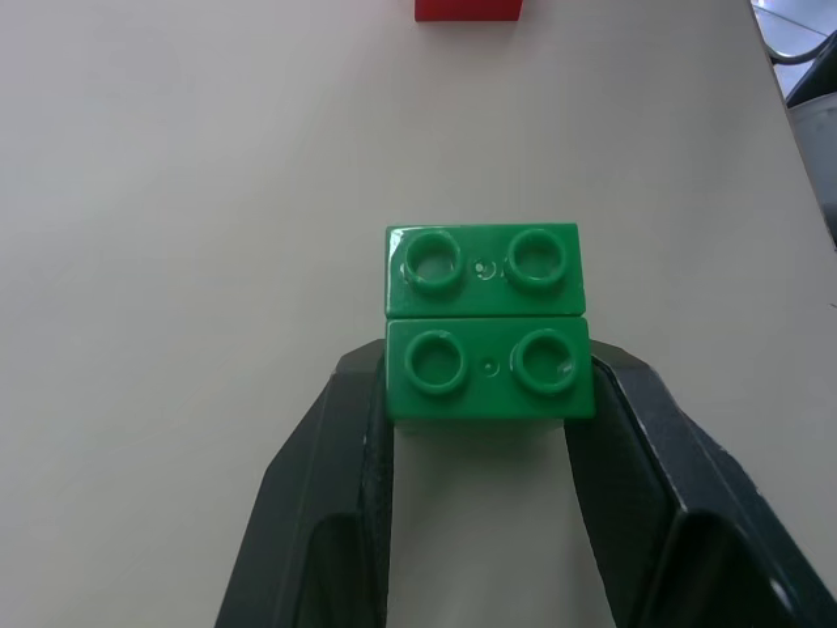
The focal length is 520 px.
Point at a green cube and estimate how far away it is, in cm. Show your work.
Position in the image: (478, 271)
Edges: (387, 273), (580, 269)
Span in pixels = √((580 - 387)² + (273 - 269)²) = 193 px
Real span ≈ 3.3 cm
Depth = focal length · real span / span in pixels = 520 · 3.3 / 193 = 8.9 cm
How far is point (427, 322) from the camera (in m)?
0.085
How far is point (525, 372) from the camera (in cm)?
7.9
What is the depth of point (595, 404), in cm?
8.1
